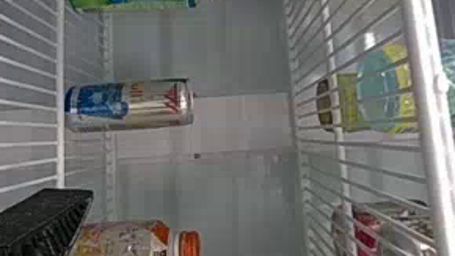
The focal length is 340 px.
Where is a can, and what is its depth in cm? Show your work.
Location: (148, 104)
Edges: (65, 110), (191, 101)
Span in pixels = √((191 − 65)² + (110 − 101)²) = 126 px
Physical span ≈ 13.1 cm
Distance = focal length × physical span / span in pixels = 340 × 13.1 / 126 = 35.3 cm
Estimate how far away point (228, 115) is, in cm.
50.8
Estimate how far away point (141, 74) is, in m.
0.53
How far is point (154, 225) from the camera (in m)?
0.36
